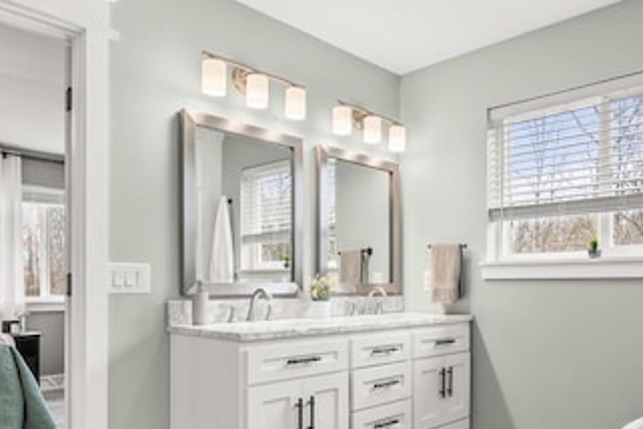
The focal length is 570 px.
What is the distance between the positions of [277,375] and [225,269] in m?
0.71

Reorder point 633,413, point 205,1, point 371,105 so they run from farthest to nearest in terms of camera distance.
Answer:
point 371,105 → point 205,1 → point 633,413

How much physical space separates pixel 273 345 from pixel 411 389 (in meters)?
0.92

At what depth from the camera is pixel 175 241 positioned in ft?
8.77

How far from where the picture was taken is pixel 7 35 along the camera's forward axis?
3.82m

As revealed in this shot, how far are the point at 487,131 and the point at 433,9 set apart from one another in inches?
29.5

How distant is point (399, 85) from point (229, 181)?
1.51 metres

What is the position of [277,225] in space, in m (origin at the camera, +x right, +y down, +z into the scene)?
(-0.21, 0.07, 3.05)

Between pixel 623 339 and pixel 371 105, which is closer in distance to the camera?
pixel 623 339

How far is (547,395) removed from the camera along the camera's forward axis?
2787mm

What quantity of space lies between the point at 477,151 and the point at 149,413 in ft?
7.32

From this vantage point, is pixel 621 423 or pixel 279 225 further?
pixel 279 225

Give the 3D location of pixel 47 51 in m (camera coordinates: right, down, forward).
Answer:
(-1.69, -0.99, 4.03)

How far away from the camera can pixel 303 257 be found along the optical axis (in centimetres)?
310

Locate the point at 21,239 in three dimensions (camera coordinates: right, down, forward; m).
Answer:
(-2.99, 0.30, 6.29)

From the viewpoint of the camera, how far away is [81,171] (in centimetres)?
244

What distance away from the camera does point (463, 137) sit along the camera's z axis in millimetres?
3411

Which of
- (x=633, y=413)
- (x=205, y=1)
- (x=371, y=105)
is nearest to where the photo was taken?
(x=633, y=413)

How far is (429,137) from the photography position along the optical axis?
361 cm

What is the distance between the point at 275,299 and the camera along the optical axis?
2950 millimetres

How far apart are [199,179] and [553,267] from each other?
1.82 metres

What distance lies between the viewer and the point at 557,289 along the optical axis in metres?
2.83

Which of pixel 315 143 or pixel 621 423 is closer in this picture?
pixel 621 423
